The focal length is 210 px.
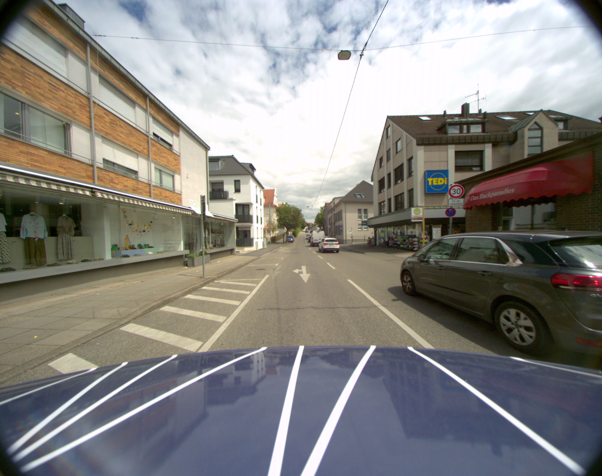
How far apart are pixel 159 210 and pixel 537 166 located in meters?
14.0

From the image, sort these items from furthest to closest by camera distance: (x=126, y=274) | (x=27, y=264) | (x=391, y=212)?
(x=391, y=212), (x=126, y=274), (x=27, y=264)

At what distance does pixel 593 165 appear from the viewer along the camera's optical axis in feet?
18.7

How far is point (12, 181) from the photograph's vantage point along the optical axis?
4.49 m

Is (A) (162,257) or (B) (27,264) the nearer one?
(B) (27,264)

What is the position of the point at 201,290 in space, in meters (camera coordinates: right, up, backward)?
(-3.47, -1.72, -7.26)

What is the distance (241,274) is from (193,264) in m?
3.16

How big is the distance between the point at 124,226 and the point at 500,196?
1467 cm

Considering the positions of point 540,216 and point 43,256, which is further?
point 540,216

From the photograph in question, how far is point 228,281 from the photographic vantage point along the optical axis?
344 inches

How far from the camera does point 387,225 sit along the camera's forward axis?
970 inches

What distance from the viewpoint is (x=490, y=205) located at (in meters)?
7.75

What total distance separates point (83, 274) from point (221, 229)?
13.1 metres

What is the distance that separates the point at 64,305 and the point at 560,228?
14.0 metres

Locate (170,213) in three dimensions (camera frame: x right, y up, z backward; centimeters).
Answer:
(-602, 121, -965)

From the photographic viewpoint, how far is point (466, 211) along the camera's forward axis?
8972mm

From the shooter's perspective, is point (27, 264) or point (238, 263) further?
point (238, 263)

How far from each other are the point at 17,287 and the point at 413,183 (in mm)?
23753

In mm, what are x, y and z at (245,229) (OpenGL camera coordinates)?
(-7484, 1448, -27935)

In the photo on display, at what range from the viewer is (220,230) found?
1917 centimetres

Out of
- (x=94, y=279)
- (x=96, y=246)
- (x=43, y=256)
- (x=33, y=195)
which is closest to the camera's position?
(x=33, y=195)

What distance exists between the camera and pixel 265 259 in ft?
58.6

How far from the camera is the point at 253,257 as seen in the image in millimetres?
18822
